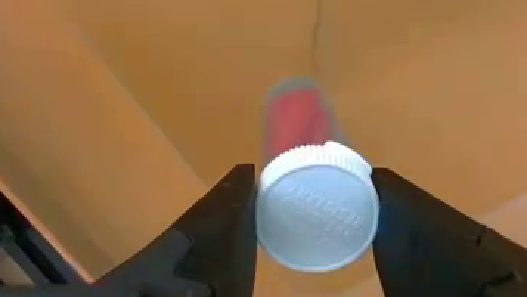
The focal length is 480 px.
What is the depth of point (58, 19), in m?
0.172
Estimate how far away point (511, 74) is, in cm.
16.3
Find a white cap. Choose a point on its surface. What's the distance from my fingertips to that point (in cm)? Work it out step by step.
Where the fingertips would meet: pixel (315, 187), depth ≈ 11.0 cm
White cap: pixel (318, 197), depth ≈ 9.8 cm
Forward = object depth - fingertip depth = 9.8 - 11.0 = -1.2 cm
Right of the fingertips ≈ -0.1 cm
Down from the fingertips ≈ 0.0 cm
Straight-line distance = sqrt(forward^2 + right^2 + down^2) = sqrt((-1.2)^2 + (-0.1)^2 + 0.0^2) = 1.2 cm
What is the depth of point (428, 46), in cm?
16.3
